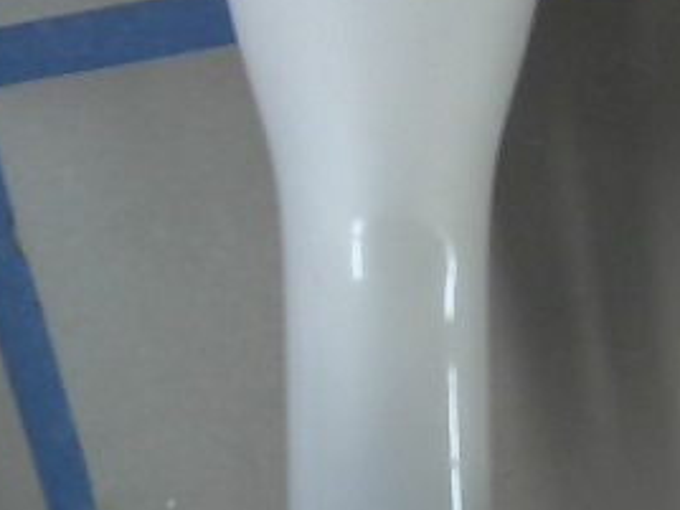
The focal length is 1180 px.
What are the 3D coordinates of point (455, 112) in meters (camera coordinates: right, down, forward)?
(0.012, -0.015, 0.126)

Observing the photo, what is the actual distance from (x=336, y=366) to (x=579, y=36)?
9.3cm

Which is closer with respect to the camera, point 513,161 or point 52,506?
point 513,161

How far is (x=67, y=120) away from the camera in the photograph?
0.663 ft

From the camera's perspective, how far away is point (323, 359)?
13.1cm

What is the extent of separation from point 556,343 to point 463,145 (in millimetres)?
101

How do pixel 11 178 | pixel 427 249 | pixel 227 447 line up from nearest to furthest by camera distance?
pixel 427 249 < pixel 11 178 < pixel 227 447

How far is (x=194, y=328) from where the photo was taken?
8.57 inches

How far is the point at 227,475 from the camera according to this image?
0.230 m

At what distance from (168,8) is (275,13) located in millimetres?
74

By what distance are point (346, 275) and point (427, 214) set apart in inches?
0.43

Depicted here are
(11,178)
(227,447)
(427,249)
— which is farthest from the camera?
(227,447)

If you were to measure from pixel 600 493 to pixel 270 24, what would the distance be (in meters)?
0.141

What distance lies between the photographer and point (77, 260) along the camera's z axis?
0.212 meters

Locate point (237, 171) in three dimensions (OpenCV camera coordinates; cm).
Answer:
(-1.8, -1.5, 20.6)

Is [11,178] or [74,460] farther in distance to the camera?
[74,460]

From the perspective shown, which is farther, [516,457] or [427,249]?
[516,457]

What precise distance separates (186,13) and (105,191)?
0.035 m

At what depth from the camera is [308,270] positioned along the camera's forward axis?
131 millimetres

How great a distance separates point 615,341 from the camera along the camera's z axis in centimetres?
22.0

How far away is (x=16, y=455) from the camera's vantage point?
0.228 metres

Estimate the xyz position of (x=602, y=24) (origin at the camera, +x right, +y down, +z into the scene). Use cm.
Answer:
(4.4, -3.8, 19.8)

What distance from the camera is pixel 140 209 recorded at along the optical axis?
0.209 m
